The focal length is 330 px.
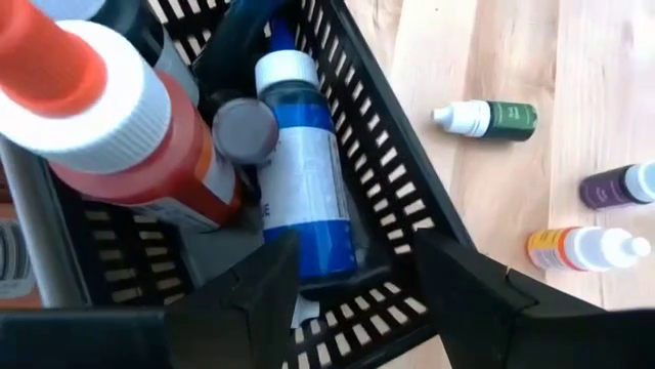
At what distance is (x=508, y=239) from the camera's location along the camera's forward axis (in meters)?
0.16

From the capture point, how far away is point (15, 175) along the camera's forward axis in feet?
0.31

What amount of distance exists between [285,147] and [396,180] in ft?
0.14

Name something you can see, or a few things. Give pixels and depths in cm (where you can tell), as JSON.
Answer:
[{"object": "blue bottle", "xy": [302, 174], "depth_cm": 12.0}, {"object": "red-orange bottle", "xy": [133, 133]}, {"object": "black mesh basket", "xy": [409, 186]}]

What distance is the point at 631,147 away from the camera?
179 mm

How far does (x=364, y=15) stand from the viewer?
0.18m

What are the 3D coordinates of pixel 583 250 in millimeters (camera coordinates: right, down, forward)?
(100, 25, 129)

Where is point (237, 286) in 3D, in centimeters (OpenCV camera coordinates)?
(-1.9, 2.0, 6.7)

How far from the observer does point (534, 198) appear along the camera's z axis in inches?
6.58

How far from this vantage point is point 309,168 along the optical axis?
4.78 inches

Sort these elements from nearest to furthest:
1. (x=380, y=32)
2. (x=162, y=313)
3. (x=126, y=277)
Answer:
(x=162, y=313) < (x=126, y=277) < (x=380, y=32)

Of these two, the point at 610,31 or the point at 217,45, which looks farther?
the point at 610,31

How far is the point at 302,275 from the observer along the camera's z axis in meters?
0.11

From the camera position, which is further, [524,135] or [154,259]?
[524,135]

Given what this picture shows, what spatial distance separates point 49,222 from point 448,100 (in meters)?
0.17

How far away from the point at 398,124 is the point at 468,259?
50mm

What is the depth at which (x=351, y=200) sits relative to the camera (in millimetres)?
156

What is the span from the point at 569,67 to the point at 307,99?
0.526ft
